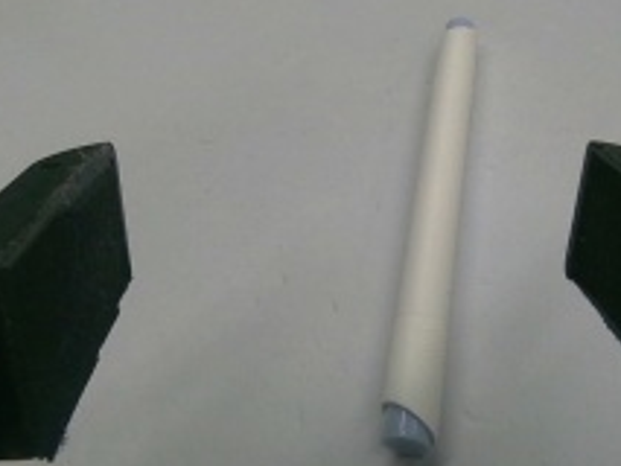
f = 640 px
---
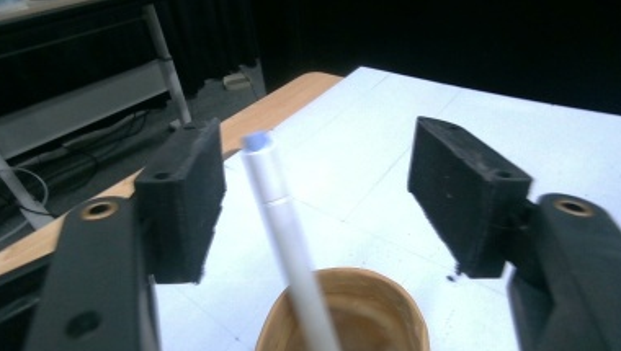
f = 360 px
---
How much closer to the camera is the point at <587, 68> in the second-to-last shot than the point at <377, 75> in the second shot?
30.3 centimetres

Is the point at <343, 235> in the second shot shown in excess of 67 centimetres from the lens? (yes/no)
no

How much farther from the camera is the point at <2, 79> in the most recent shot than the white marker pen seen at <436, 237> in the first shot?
100.2 centimetres

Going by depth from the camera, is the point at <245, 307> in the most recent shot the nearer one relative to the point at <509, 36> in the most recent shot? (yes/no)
yes

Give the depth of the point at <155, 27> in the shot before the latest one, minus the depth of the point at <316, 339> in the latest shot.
12.3 centimetres

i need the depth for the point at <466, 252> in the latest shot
approx. 9.0 centimetres

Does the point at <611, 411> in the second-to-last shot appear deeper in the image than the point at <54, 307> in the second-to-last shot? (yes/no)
yes

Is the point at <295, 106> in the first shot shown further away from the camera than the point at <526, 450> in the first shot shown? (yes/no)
yes

